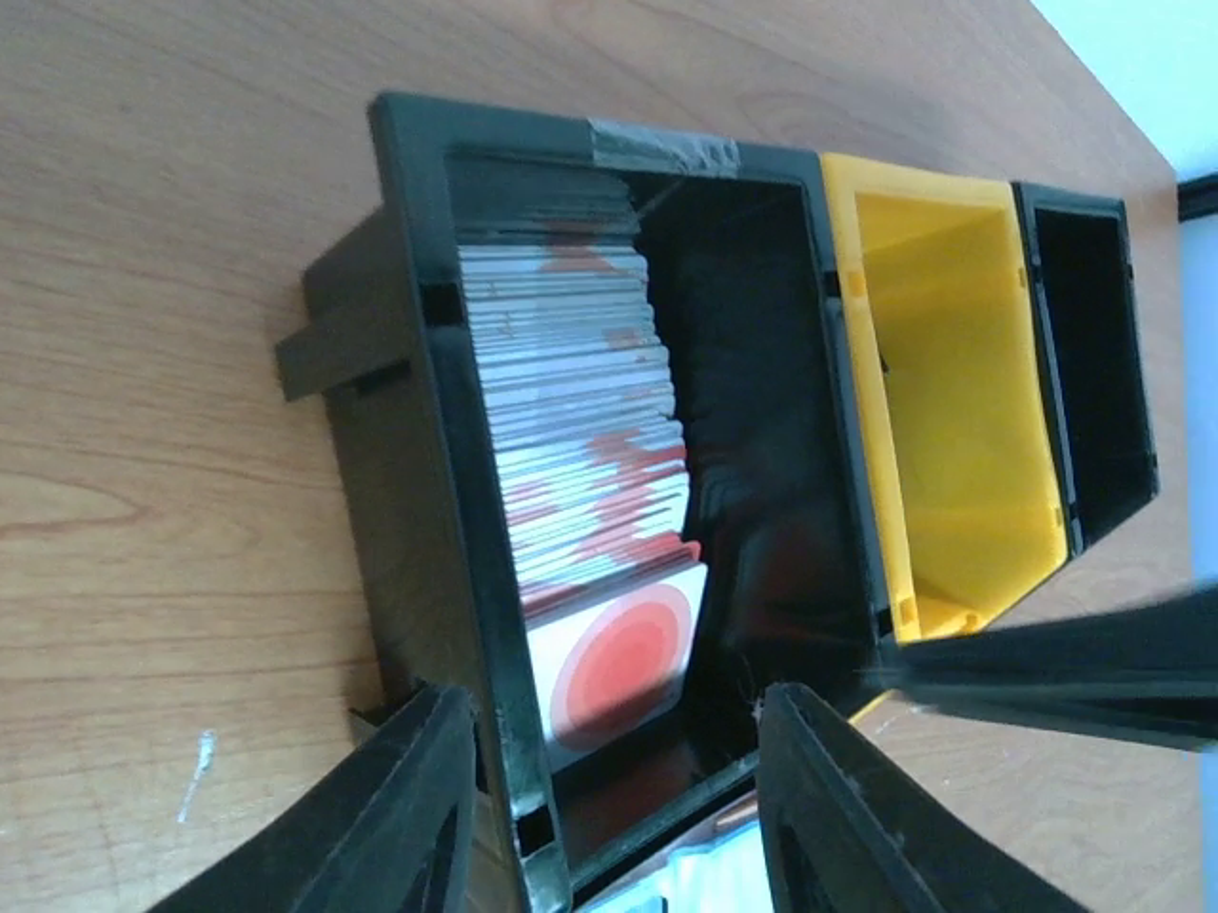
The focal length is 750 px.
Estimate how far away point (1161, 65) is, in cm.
55.4
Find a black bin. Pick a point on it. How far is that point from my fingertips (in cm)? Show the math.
Where the fingertips would meet: pixel (613, 731), depth ≈ 9.5 cm
Black bin: pixel (729, 223), depth ≈ 20.3 cm
Forward = object depth - fingertip depth = 20.3 - 9.5 = 10.8 cm
Right of the fingertips ≈ 3.3 cm
Down from the fingertips ≈ -9.9 cm
Distance = √(forward² + right² + down²) = √(10.8² + 3.3² + (-9.9)²) = 15.0 cm
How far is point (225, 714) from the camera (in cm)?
16.8
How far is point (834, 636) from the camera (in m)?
0.203
